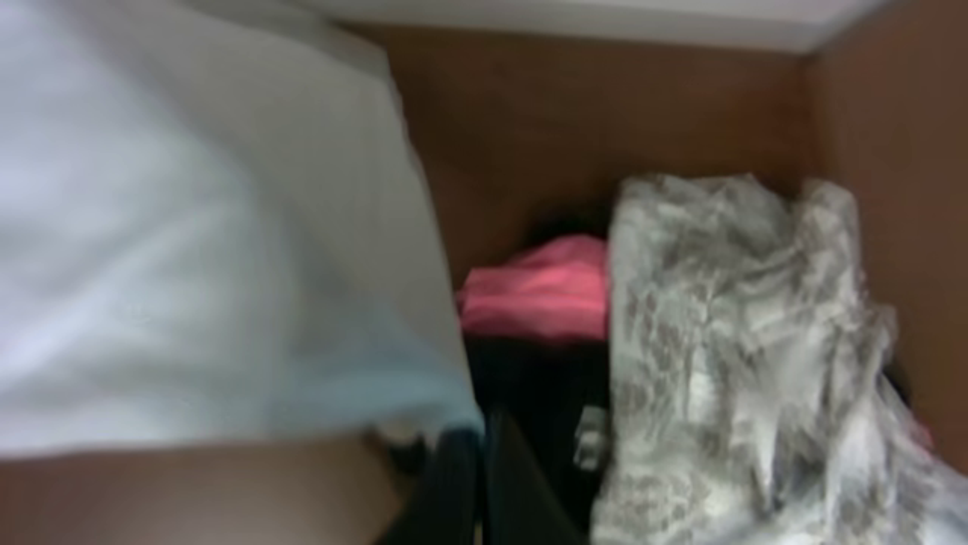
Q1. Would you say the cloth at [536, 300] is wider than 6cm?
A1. Yes

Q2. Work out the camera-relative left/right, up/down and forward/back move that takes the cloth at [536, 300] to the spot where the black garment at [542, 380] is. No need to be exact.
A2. 0cm right, then 5cm down, then 3cm back

